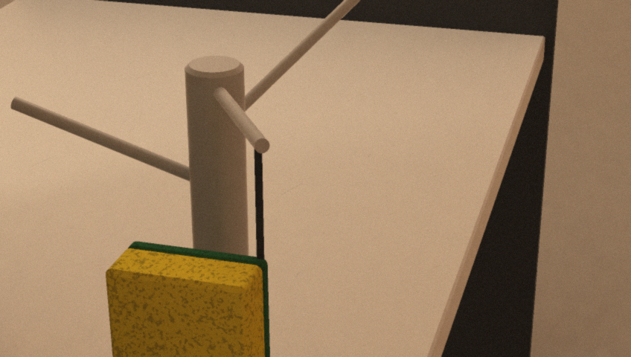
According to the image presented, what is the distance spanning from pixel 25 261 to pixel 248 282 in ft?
1.61

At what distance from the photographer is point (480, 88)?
130.2 centimetres

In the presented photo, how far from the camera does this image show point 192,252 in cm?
53.6

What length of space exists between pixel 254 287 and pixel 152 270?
0.04 meters

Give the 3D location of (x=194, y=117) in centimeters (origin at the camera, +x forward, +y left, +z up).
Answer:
(59.7, 5.6, 2.8)

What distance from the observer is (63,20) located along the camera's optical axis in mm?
1515

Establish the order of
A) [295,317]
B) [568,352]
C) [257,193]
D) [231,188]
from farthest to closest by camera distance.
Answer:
[568,352] → [295,317] → [231,188] → [257,193]

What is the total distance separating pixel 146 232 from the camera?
100.8 cm

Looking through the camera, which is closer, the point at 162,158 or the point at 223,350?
the point at 223,350

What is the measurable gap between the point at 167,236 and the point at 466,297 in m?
0.70

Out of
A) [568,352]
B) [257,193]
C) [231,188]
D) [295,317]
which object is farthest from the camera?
[568,352]

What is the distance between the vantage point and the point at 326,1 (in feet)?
4.96

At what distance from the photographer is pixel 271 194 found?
1.07m

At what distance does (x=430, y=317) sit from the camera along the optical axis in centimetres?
88.8

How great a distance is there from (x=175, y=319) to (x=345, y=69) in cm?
85.7

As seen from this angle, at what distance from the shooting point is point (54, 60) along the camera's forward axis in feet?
4.54

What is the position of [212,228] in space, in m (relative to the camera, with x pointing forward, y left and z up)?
(0.617, 0.050, -0.024)

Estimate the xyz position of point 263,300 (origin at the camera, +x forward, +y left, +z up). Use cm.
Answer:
(53.4, 2.2, -5.1)

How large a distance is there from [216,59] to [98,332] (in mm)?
328

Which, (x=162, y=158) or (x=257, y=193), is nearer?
(x=257, y=193)

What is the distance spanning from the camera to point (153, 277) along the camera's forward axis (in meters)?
0.52

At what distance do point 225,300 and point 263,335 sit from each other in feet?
0.11

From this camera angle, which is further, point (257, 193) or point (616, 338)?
point (616, 338)
